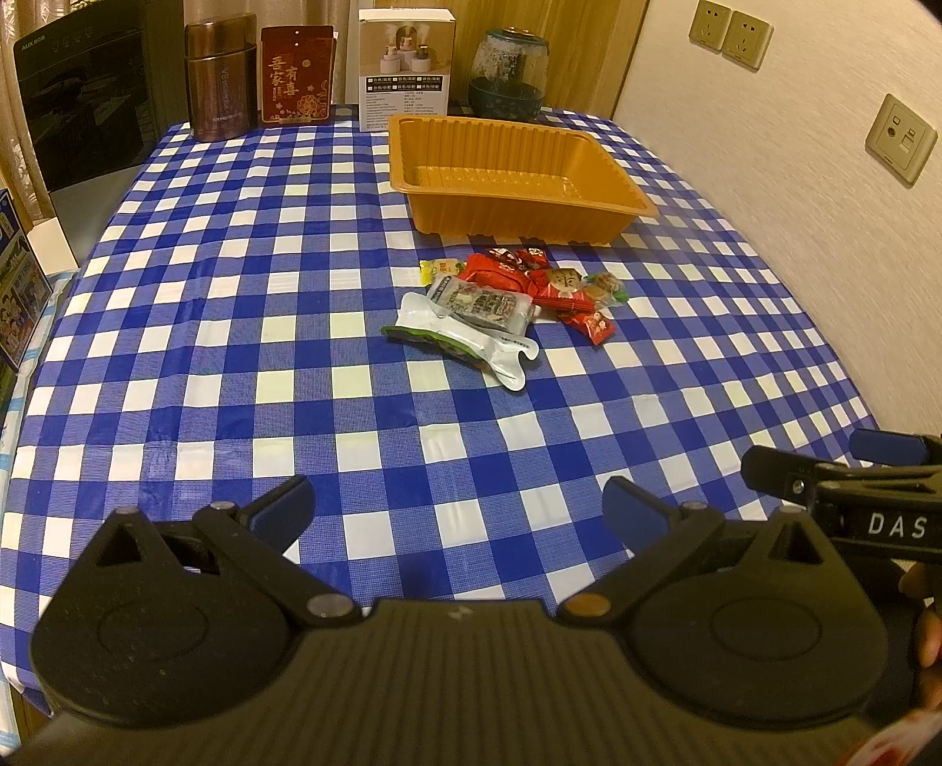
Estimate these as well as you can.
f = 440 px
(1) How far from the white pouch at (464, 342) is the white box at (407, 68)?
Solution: 453 mm.
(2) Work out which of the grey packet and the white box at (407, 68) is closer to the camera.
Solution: The grey packet.
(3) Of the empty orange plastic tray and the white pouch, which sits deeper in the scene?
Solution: The empty orange plastic tray.
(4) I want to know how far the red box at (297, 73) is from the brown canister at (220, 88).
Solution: 114 mm.
